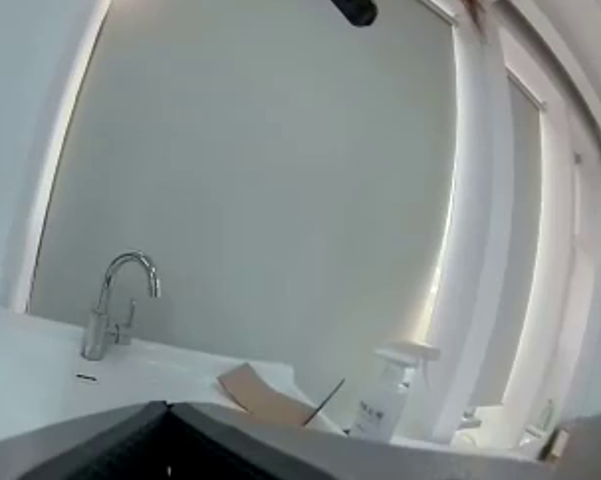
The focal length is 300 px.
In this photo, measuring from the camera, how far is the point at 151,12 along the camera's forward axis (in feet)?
2.63

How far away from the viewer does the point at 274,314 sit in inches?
39.54

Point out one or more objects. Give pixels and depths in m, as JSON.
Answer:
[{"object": "faucet", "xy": [96, 336], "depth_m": 0.503}]

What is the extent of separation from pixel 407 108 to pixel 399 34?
0.38 metres

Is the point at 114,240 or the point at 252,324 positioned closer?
the point at 114,240

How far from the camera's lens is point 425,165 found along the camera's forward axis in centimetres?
137.8

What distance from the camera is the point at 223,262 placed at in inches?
35.81

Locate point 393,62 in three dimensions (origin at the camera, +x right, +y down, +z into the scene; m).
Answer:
(0.452, -0.756, 1.312)

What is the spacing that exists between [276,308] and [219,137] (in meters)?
0.58

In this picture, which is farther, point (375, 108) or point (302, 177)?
point (375, 108)

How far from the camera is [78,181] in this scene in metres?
0.69

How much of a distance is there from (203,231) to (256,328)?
0.37 meters

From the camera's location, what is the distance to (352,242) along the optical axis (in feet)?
3.82

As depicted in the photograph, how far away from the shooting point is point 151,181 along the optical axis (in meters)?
0.80

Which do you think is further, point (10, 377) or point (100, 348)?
point (100, 348)

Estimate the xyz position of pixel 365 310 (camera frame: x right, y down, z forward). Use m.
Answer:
(0.258, 0.263, 1.209)

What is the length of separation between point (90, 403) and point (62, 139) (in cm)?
73.5

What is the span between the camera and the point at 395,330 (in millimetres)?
1303
